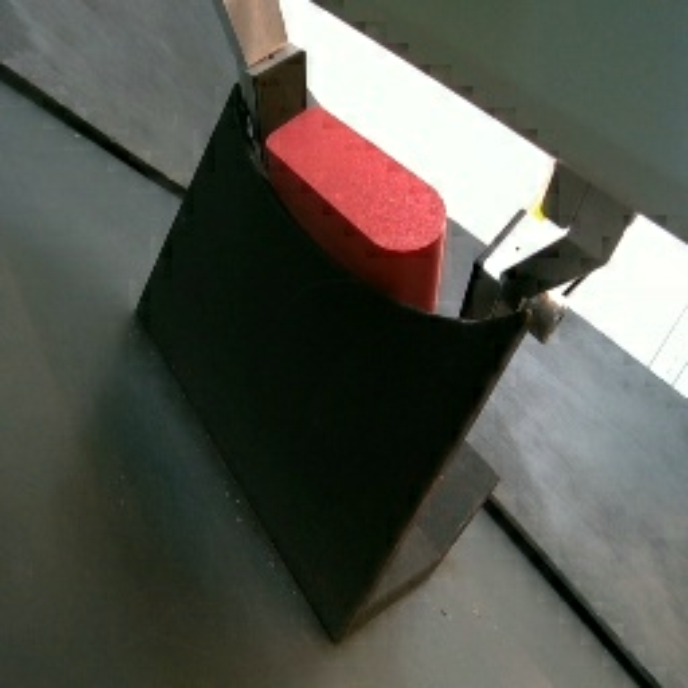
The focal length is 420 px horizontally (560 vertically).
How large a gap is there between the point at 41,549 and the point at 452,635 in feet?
0.407

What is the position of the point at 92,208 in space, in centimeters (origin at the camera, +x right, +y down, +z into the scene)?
(-12.4, -5.3, 21.4)

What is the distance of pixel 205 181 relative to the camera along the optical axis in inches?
5.94

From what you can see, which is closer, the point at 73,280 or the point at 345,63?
the point at 73,280

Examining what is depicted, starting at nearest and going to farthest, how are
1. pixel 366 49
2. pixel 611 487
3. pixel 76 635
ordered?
pixel 76 635 → pixel 611 487 → pixel 366 49

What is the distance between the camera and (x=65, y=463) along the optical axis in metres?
0.088

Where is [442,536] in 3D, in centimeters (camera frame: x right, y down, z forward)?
(4.3, 5.8, 17.0)

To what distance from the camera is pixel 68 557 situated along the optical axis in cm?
7.4

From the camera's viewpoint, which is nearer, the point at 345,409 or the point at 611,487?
the point at 345,409

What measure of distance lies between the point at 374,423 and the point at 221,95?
0.405m

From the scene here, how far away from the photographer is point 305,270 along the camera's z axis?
4.84 inches

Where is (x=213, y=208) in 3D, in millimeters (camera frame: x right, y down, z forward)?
(-43, -36, 147)

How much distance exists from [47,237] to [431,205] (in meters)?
0.140

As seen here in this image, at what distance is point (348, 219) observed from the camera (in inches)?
4.47

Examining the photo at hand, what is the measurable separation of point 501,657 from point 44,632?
0.487ft

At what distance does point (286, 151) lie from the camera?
13.1 cm

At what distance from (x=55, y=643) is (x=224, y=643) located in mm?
30

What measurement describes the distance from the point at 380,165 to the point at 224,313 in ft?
0.200

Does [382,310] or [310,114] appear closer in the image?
[382,310]

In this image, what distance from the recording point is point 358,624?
0.112 m

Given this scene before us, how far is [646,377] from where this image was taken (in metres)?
0.367

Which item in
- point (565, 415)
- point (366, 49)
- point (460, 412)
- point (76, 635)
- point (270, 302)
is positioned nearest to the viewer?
point (76, 635)

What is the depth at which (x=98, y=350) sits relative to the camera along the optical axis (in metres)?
0.125
